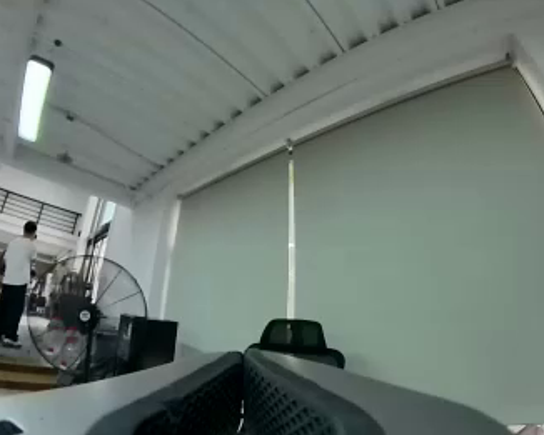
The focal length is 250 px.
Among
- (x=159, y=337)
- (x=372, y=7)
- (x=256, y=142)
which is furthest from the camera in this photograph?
(x=256, y=142)

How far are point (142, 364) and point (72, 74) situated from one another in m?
2.67

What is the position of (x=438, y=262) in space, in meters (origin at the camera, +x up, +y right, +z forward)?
(-0.238, 0.917, 1.274)

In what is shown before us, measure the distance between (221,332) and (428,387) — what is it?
1.66m

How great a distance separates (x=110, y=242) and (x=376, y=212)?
4759mm

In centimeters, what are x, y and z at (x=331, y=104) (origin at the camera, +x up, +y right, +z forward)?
(87.8, 47.0, 188.0)

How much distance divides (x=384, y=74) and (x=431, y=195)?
90.2cm

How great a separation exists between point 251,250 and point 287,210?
1.581 feet

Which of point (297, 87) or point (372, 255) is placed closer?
point (372, 255)

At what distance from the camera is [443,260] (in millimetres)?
1261

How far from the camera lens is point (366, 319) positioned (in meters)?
1.42

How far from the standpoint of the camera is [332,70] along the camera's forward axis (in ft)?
5.97

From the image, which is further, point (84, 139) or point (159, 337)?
point (84, 139)

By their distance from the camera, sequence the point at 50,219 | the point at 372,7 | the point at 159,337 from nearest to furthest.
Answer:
1. the point at 372,7
2. the point at 159,337
3. the point at 50,219

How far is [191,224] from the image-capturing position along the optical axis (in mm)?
2970

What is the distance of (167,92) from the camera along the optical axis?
2094 millimetres

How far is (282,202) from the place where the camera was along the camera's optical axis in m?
2.13

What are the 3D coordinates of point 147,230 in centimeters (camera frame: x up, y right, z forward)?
(-18.2, -175.0, 330.3)

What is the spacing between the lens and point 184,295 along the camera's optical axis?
8.599 ft

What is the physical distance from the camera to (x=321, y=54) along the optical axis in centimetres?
178.0

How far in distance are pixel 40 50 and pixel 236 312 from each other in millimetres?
2869

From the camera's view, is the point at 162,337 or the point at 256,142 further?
the point at 256,142

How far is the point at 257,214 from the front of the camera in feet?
7.49
